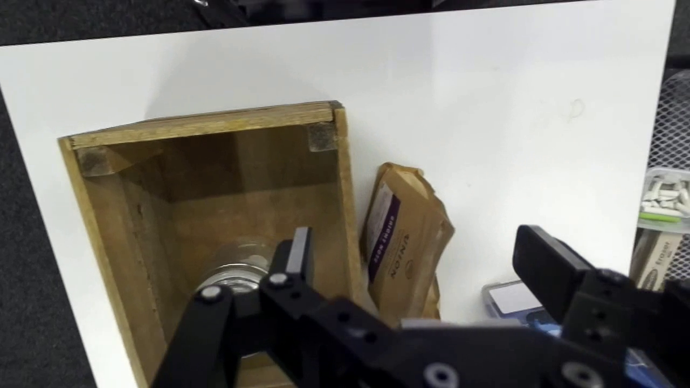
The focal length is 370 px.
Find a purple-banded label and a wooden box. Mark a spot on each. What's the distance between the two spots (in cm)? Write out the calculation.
Purple-banded label: at (381, 243), depth ≈ 38.1 cm
Wooden box: at (190, 182), depth ≈ 43.0 cm
Difference in the image plane ≈ 22.6 cm
Depth difference = 43.0 - 38.1 = 4.9 cm
Total distance = √(difference in the image plane² + depth difference²) = √(22.6² + 4.9²) = 23.1 cm
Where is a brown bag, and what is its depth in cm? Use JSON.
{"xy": [408, 230], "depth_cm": 33.6}
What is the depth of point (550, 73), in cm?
42.7
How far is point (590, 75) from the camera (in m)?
0.43
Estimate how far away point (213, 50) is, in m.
0.40
